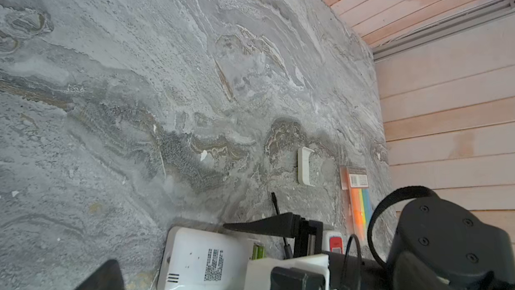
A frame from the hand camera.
Would moving the gripper 5 cm in its pointing direction leave it still before the remote?
(A) No
(B) Yes
B
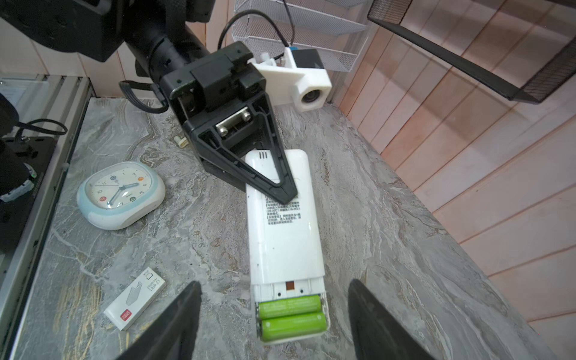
Would moving the gripper 10 cm in its pointing direction leave it still before the white remote control at (283, 224)?
(A) Yes
(B) No
B
